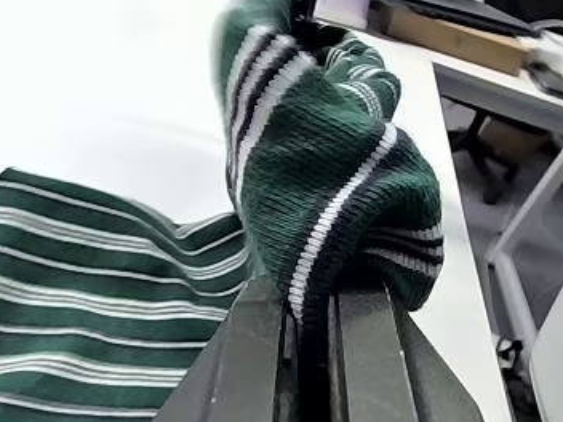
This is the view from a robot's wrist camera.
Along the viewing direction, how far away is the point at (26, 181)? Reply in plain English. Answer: About 9.8 inches from the camera.
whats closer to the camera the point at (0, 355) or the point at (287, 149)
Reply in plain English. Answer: Going with the point at (287, 149).
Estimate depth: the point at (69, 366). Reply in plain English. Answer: Its depth is about 7.4 inches.
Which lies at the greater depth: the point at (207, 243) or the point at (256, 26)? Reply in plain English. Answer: The point at (207, 243) lies farther out.
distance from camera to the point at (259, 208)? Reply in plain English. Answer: It's roughly 3.2 inches from the lens.
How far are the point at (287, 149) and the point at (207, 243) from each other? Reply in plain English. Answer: About 7.7 inches.
